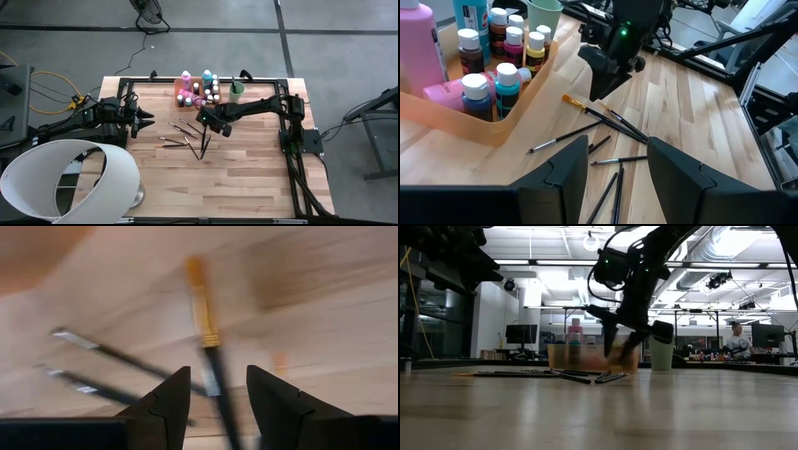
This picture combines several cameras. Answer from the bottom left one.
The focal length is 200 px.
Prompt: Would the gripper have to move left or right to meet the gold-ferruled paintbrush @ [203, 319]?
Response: Left

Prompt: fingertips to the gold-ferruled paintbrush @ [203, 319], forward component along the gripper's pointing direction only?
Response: About 28 mm

